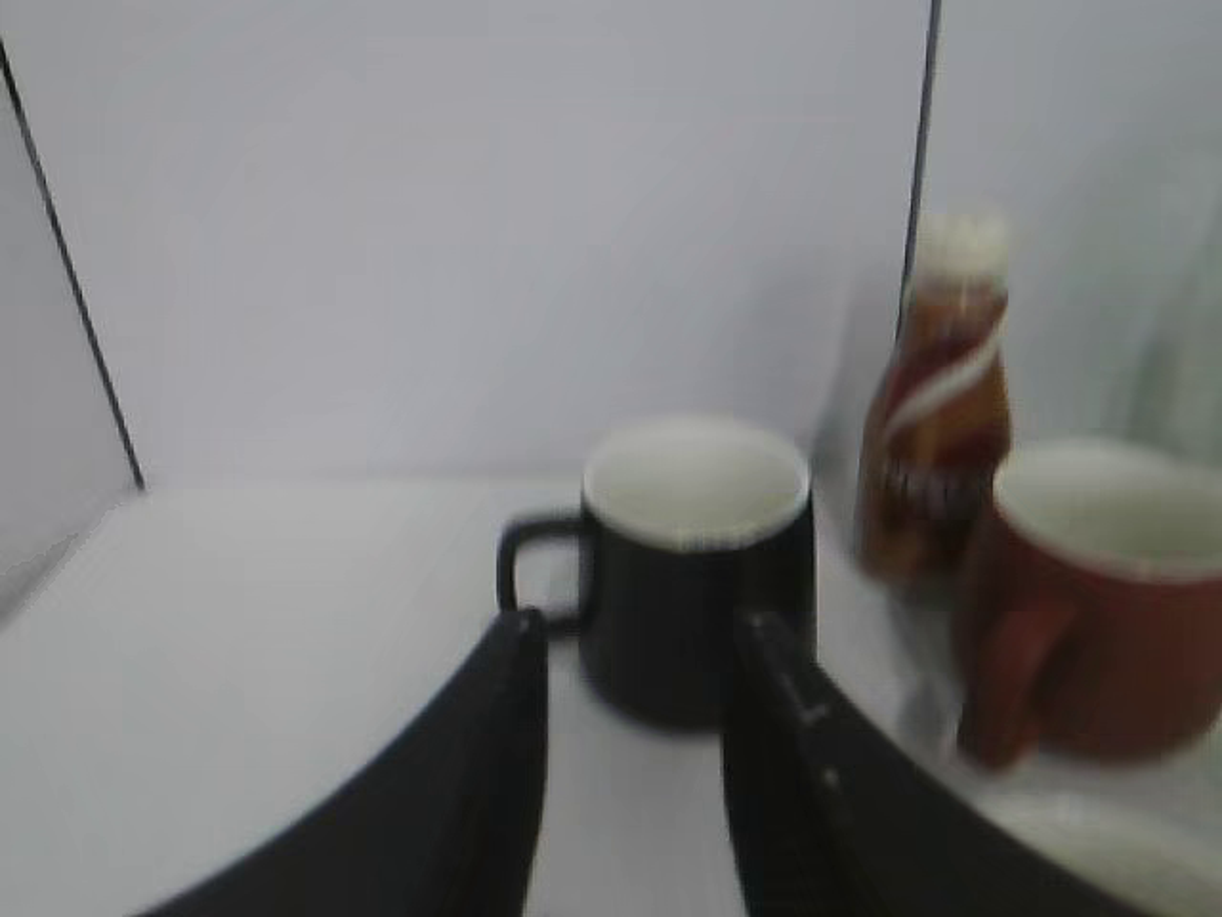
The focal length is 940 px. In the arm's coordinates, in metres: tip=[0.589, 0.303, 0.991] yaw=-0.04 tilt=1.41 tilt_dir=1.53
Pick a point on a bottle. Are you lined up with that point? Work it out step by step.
Bottle: pixel (936, 438)
Going straight down, the gripper lands: below the picture
Error right in the picture ≈ 0.120 m
Error up in the picture ≈ 0.225 m
Picture right, in the arm's axes = (cos(yaw), sin(yaw)) = (cos(-0.04), sin(-0.04)) = (0.999, -0.040)
Picture up, in the arm's axes = (-sin(yaw), cos(yaw)) = (0.040, 0.999)
Move = error right × picture right + error up × picture up = 0.120 × (0.999, -0.040) + 0.225 × (0.040, 0.999) = (0.129, 0.220) m
Target = tip + move = (0.589, 0.303) + (0.129, 0.220) = (0.718, 0.523) m
Distance to move = √(0.129² + 0.220²) = 0.255 m
Lined up (within 0.02 m)? 0.255 ≥ 0.02, so no
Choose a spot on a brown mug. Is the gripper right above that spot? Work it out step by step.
Brown mug: pixel (1089, 616)
Going straight down, the gripper lands: below the picture
Error right in the picture ≈ 0.139 m
Error up in the picture ≈ 0.132 m
Picture right, in the arm's axes = (cos(yaw), sin(yaw)) = (cos(-0.04), sin(-0.04)) = (0.999, -0.040)
Picture up, in the arm's axes = (-sin(yaw), cos(yaw)) = (0.040, 0.999)
Move = error right × picture right + error up × picture up = 0.139 × (0.999, -0.040) + 0.132 × (0.040, 0.999) = (0.144, 0.126) m
Target = tip + move = (0.589, 0.303) + (0.144, 0.126) = (0.733, 0.429) m
Distance to move = √(0.144² + 0.126²) = 0.191 m
Lined up (within 0.02 m)? 0.191 ≥ 0.02, so no
